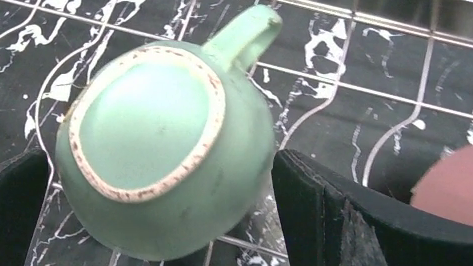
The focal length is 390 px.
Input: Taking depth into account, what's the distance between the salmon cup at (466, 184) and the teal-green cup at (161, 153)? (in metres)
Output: 0.114 metres.
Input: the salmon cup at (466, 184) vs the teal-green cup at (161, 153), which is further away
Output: The salmon cup.
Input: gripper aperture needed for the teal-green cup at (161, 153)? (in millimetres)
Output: 77 millimetres.
